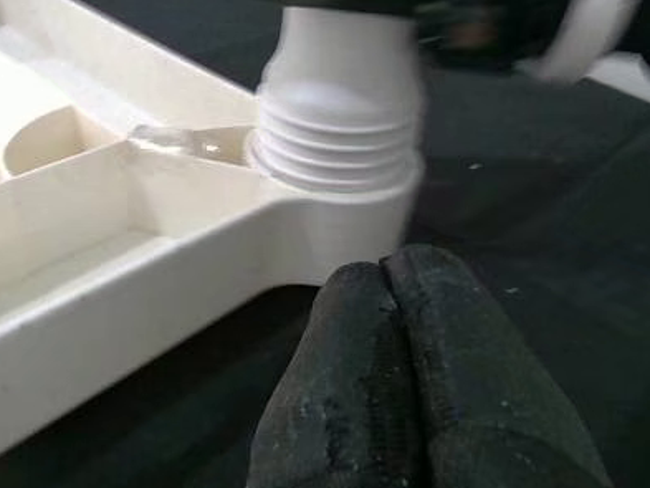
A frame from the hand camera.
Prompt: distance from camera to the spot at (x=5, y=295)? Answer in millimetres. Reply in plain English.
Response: The spot at (x=5, y=295) sits about 210 millimetres away.

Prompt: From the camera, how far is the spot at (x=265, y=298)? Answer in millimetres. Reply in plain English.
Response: I'd estimate 225 millimetres.

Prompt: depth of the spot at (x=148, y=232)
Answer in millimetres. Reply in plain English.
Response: It's 235 millimetres away.

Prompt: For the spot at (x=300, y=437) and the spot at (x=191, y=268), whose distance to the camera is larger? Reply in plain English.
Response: That's the spot at (x=191, y=268).

